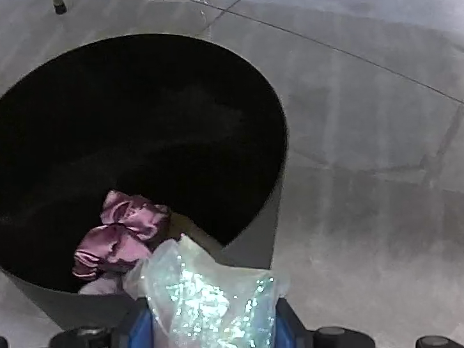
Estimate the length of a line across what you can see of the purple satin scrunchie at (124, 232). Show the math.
Actual size ~ 9.4 cm
Edge pixels: (98, 279), (146, 198)
Apparent size = sqrt((146 - 98)**2 + (279 - 198)**2) = 94 px
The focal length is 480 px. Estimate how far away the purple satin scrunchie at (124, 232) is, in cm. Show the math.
Depth = focal length * actual size / apparent size = 480 * 9.4 / 94 = 48.0 cm
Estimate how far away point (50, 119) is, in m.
0.377
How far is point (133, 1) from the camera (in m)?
0.893
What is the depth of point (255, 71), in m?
0.321
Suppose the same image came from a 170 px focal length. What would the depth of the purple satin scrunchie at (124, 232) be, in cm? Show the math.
Depth = focal length * actual size / apparent size = 170 * 9.4 / 94 = 17.0 cm
